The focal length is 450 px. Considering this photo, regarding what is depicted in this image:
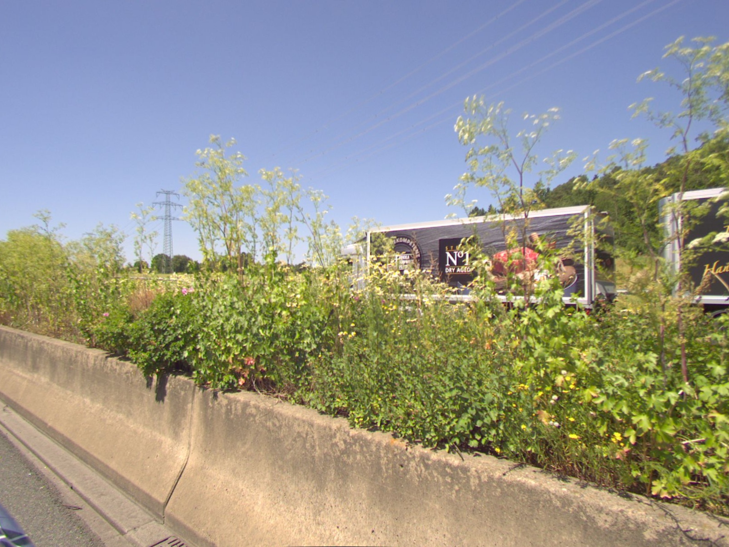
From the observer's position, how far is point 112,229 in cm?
761

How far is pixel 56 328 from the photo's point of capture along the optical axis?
6017mm

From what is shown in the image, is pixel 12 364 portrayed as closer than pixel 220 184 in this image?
No

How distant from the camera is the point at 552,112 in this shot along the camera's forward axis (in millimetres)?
2202

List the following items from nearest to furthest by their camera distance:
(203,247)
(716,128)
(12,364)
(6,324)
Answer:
(716,128), (203,247), (12,364), (6,324)

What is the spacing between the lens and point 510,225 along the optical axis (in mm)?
2531

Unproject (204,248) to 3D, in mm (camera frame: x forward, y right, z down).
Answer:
(3355, -1199, -185)

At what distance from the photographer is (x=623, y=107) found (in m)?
2.08

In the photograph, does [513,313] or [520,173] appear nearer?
[520,173]

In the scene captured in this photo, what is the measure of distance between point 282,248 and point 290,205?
12.9 inches

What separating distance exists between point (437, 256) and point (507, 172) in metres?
0.68

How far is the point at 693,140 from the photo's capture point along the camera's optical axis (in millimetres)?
1953

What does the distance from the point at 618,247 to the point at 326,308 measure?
1701 mm

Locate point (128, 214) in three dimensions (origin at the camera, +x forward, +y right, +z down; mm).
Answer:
(3789, -2020, -497)

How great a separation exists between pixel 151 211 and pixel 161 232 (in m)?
0.27

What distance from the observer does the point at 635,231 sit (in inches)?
75.3

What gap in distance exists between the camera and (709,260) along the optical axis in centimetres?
163

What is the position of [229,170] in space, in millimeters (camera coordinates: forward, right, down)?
(3303, -995, -737)

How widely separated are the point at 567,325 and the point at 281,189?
2279 mm

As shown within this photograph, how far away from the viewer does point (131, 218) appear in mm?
3706

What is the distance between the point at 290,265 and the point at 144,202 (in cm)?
162

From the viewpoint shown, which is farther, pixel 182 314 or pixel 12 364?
pixel 12 364

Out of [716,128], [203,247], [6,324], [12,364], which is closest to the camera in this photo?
[716,128]
